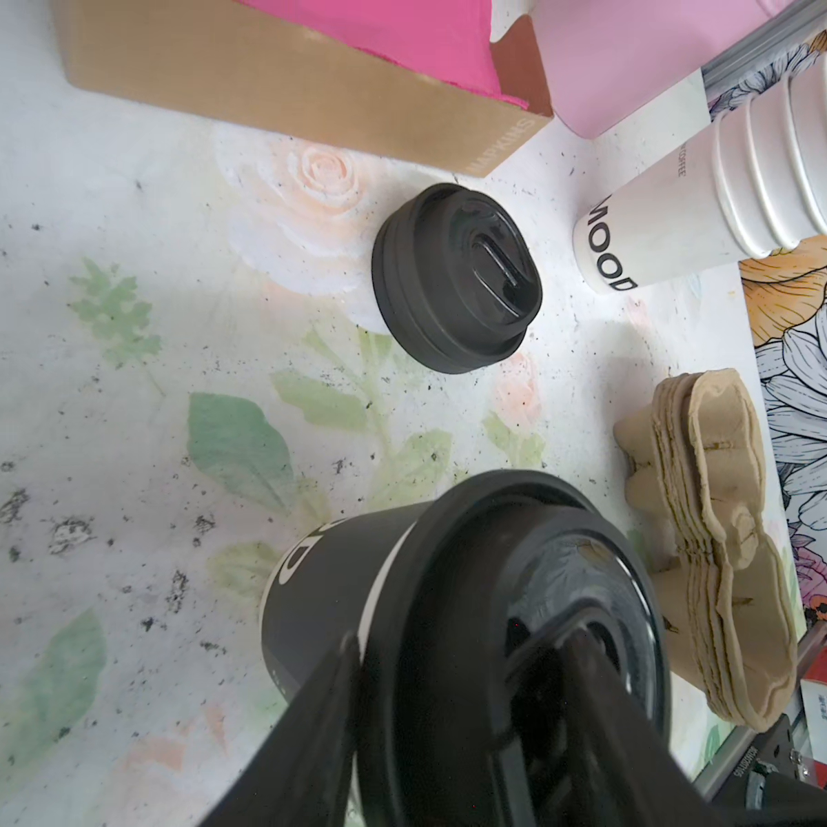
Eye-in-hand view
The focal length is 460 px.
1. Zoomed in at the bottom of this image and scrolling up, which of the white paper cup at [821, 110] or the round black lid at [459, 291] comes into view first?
the round black lid
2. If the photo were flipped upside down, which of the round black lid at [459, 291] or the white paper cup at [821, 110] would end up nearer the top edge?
the round black lid
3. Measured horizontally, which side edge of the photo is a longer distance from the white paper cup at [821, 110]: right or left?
left
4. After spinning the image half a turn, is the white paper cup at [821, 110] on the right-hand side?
no
